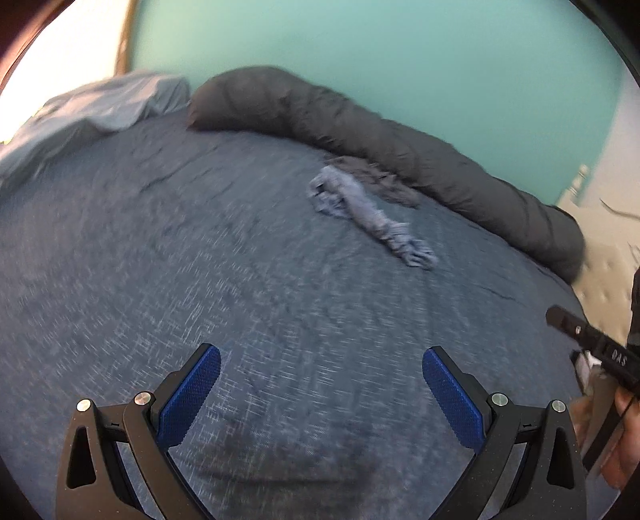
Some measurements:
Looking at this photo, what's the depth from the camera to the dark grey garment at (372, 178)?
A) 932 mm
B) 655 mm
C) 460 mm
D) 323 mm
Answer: B
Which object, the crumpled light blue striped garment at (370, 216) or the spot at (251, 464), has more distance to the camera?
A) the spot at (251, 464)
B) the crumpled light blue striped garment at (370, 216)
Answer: B
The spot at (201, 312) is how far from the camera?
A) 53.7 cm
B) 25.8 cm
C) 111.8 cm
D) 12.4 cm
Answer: B
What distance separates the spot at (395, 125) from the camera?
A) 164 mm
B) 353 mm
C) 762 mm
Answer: C
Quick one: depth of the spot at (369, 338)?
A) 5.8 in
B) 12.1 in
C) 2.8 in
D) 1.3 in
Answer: B
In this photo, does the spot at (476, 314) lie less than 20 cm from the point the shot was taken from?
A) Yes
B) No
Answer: B
